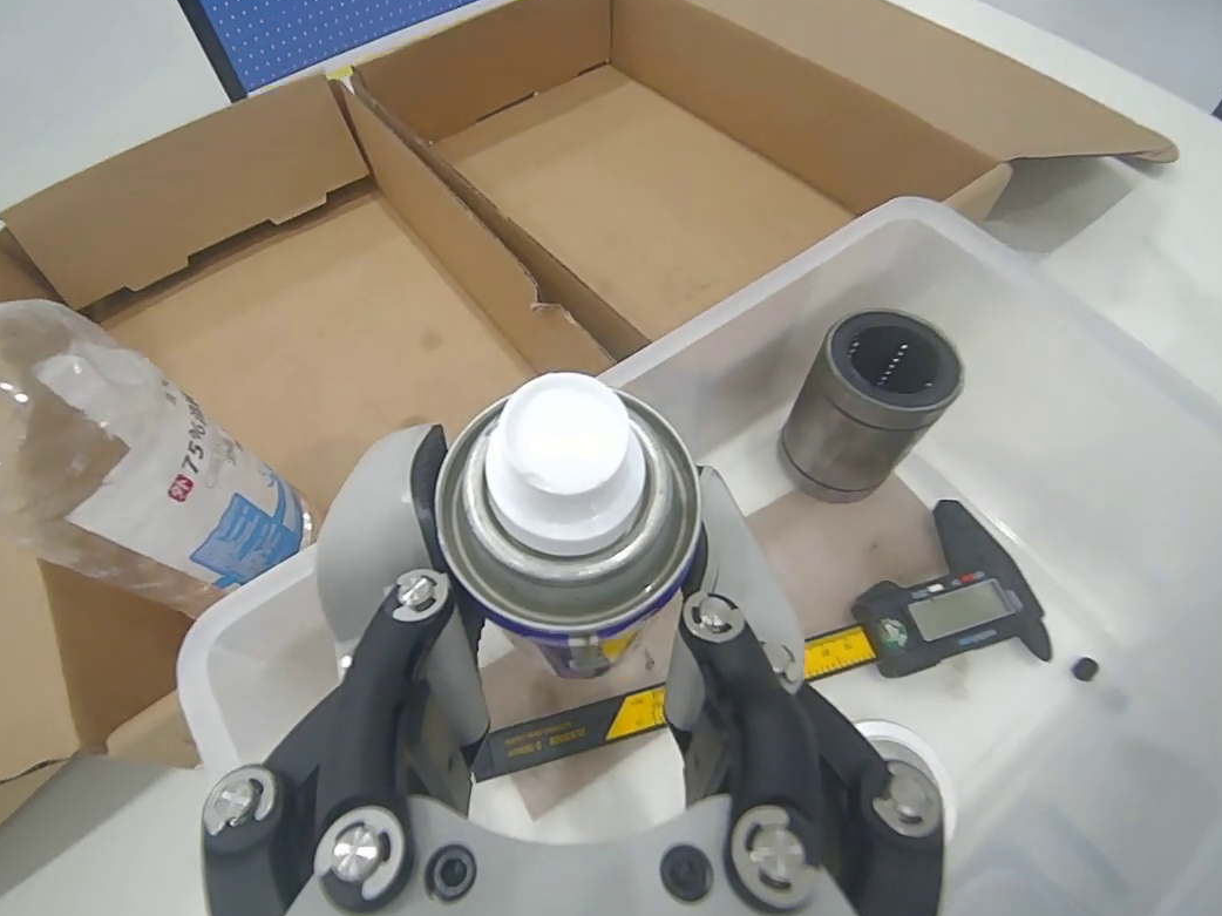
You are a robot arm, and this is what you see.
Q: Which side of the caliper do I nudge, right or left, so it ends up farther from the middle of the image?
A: left
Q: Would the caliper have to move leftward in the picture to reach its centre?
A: yes
